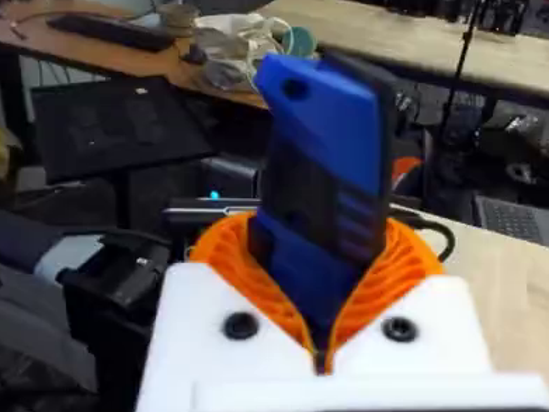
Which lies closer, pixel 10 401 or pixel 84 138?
pixel 84 138

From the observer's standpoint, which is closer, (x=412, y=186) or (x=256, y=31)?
(x=412, y=186)

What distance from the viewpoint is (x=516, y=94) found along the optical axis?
1760mm

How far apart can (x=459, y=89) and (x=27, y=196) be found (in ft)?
5.62

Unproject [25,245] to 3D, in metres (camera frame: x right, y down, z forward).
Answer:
(-0.185, 0.029, 0.399)

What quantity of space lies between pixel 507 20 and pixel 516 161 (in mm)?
672

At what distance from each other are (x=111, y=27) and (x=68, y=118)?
796 millimetres

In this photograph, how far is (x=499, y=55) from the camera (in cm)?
199.9

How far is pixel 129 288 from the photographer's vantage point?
0.37 metres

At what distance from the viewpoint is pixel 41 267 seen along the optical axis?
38.4cm

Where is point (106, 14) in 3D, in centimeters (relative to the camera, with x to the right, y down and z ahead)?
(-61.5, -70.1, 189.3)

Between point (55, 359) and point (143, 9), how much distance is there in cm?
278.4

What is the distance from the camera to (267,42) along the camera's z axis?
4.772 ft

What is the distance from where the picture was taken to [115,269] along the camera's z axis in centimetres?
38.9

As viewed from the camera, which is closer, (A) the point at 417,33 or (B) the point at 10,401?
(B) the point at 10,401

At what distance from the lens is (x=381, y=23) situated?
7.259 ft

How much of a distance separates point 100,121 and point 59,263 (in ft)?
2.06

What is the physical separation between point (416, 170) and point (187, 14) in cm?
105.2

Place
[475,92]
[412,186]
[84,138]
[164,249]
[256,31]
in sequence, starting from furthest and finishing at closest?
[475,92] → [256,31] → [412,186] → [84,138] → [164,249]

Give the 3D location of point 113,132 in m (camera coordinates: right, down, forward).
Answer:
(-0.285, -0.131, 0.928)

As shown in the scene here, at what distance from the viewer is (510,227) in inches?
43.27

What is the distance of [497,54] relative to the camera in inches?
79.37

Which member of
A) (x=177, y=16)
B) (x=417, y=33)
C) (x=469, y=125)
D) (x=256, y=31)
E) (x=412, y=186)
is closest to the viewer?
(x=412, y=186)
